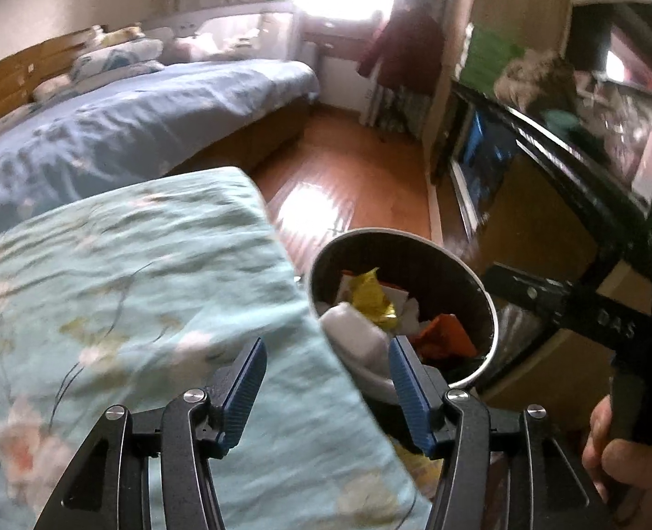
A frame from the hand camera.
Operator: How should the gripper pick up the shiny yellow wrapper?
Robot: Pinch it gently from above and lift it straight up so it doesn't tear or drag out other rubbish.
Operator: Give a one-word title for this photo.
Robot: Bedroom
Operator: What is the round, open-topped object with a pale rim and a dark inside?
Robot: It is a trash bin with some rubbish in it.
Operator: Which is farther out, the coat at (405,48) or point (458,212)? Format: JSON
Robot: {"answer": "coat at (405,48)"}
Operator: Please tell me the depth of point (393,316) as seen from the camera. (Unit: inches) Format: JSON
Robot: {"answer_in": 10.8}
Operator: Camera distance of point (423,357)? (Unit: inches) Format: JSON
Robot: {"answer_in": 11.4}
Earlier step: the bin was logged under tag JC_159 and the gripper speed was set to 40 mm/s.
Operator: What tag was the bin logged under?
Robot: The bin was logged under tag JC_159.
